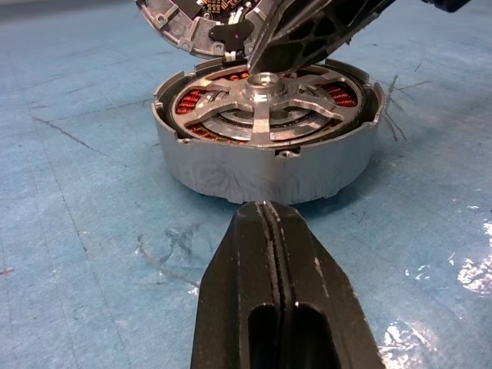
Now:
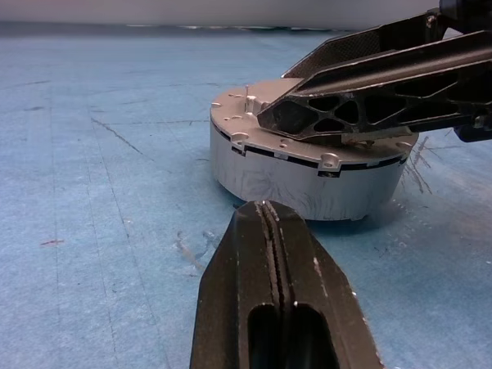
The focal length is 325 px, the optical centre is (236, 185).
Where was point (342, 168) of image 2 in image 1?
moved
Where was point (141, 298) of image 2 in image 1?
[106, 320]
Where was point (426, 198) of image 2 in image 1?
[401, 146]
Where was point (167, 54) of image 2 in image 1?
[111, 26]
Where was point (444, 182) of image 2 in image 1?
[418, 125]
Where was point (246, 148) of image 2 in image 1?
moved
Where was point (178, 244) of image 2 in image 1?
[140, 249]
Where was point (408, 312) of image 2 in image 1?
[392, 280]
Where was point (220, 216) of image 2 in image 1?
[184, 207]
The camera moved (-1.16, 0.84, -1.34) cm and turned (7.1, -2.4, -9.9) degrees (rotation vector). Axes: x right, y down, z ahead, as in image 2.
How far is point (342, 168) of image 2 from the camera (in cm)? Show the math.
Same point in image 1: it moved, so can't triangulate
Depth ~ 12.3 cm
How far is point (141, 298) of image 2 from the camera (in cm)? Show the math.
Same point in image 1: (106, 320)
Lens distortion: small
Without the rotation = (106, 320) rotated by (-7.1, 2.4, 9.9) degrees = (89, 342)
Parallax in x = 89 - 141 = -52 px
Pixels from centre = 89 - 236 = -147 px
Depth = (focal length * move right - pixels from centre * move ahead) / parallax = (325 * (-1.16) - (-147) * (-1.34)) / (-52) = (-377 - 196.98) / (-52) = -573.98 / (-52) = 11.0 cm
